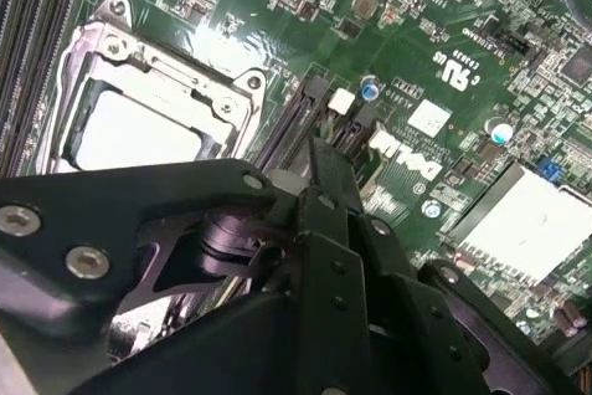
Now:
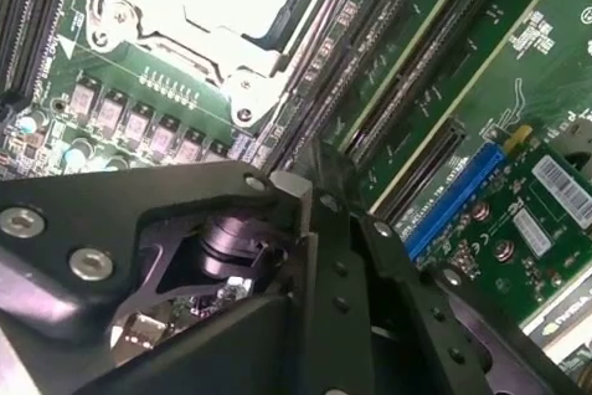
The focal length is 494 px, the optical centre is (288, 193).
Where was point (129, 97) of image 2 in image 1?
hidden
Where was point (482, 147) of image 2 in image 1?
hidden
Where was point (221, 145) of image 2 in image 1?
hidden
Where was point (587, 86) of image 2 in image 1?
[425, 233]
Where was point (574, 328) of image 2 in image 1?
out of view
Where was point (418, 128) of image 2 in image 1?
hidden
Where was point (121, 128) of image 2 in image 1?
hidden
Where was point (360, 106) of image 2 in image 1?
hidden
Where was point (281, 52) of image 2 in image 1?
hidden
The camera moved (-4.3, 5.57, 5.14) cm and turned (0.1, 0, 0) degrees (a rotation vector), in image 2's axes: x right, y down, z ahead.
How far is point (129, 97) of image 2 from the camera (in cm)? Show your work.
Match in image 1: hidden, so can't triangulate
Depth by eye ≈ 17.9 cm
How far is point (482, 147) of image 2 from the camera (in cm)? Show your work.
Match in image 1: hidden, so can't triangulate
Depth by eye ≈ 18.5 cm
